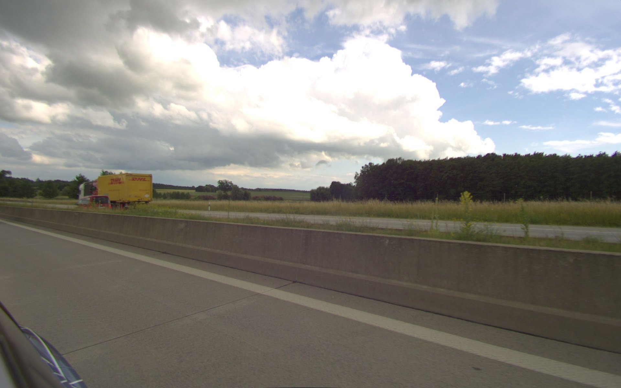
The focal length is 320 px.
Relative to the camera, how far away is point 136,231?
1002cm

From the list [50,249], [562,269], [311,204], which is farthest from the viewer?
[311,204]

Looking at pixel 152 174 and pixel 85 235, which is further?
pixel 152 174

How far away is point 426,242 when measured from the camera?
4.29 meters

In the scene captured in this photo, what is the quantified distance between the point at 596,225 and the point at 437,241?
61.0 ft

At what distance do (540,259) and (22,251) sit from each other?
471 inches

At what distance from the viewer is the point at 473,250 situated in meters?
3.93

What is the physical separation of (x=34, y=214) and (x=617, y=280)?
2503cm

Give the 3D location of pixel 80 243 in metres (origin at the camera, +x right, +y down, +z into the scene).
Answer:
(-7.50, 1.64, 10.75)

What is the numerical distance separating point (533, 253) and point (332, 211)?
93.1ft

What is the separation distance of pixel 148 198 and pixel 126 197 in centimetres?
218

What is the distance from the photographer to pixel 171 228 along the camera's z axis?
28.4 ft

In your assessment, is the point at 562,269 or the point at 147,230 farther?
the point at 147,230

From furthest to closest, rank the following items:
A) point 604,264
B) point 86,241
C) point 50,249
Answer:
1. point 86,241
2. point 50,249
3. point 604,264

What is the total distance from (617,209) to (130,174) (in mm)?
36893

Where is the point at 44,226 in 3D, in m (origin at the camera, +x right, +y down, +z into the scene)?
(-13.80, 1.73, 17.07)

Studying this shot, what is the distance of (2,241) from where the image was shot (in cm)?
1134

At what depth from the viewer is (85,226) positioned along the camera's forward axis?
1312 centimetres

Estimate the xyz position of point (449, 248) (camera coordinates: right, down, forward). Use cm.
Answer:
(183, 69, 411)

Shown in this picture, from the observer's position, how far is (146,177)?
30.2m

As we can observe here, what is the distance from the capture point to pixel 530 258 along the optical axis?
3593mm

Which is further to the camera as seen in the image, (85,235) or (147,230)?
(85,235)

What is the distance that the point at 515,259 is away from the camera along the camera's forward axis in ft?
12.0
